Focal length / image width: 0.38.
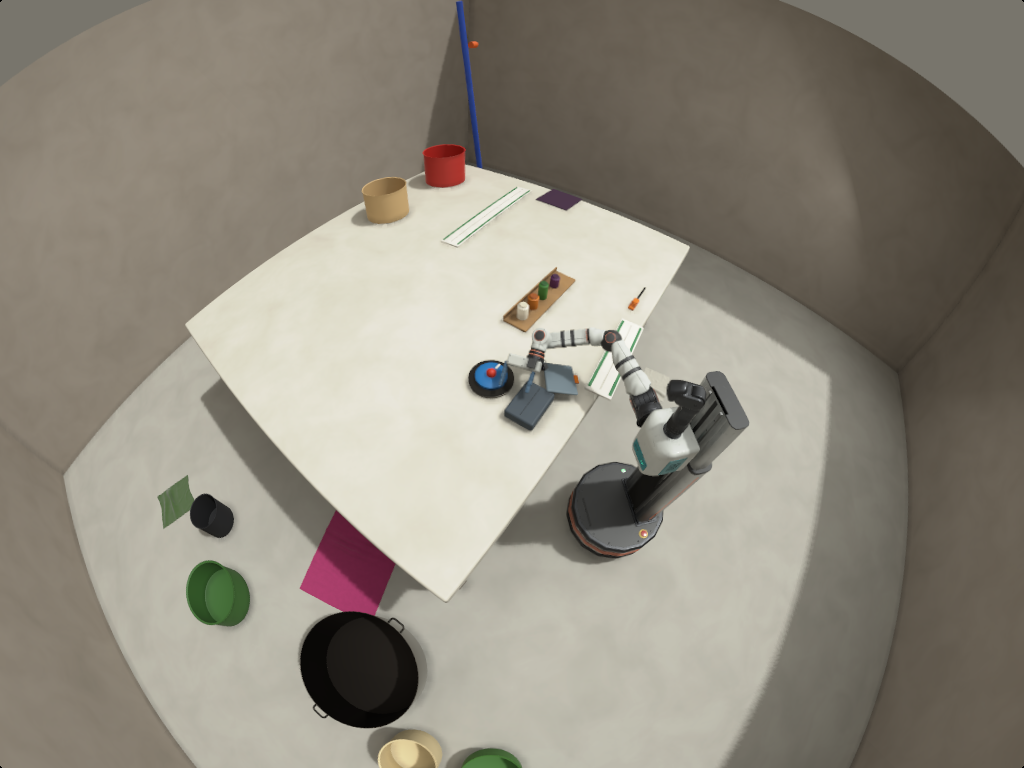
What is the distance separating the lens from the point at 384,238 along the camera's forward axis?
221.4 centimetres

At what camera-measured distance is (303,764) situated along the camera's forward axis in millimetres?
1060

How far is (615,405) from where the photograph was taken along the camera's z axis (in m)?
2.492

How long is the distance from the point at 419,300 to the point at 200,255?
242.3 cm

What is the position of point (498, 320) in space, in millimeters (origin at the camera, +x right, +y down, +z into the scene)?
(-64, -301, 1805)

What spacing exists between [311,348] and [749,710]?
305.0 cm

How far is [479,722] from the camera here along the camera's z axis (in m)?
1.348

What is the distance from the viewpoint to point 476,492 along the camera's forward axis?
4.277 feet

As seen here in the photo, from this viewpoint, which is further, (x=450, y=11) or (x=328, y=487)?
(x=450, y=11)

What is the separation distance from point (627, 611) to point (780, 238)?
3750mm

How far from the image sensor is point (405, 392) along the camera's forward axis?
1.538m

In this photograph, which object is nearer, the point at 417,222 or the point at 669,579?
the point at 669,579

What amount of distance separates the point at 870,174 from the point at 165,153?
5.929 metres

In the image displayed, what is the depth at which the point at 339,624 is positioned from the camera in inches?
60.45

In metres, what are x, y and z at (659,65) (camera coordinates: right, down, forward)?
(1.430, -3.088, 2.635)

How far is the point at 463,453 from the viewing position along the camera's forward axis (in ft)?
4.564

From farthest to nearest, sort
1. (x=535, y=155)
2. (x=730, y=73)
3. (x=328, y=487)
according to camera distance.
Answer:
(x=535, y=155) > (x=730, y=73) > (x=328, y=487)

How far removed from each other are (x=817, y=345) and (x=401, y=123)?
504.8cm

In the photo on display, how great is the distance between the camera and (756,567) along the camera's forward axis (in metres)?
1.825

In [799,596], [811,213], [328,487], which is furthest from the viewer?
[811,213]

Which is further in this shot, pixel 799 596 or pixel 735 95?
pixel 735 95

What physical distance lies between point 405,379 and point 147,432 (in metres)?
2.584

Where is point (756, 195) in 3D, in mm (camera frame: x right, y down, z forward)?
(2459, -1895, 3002)
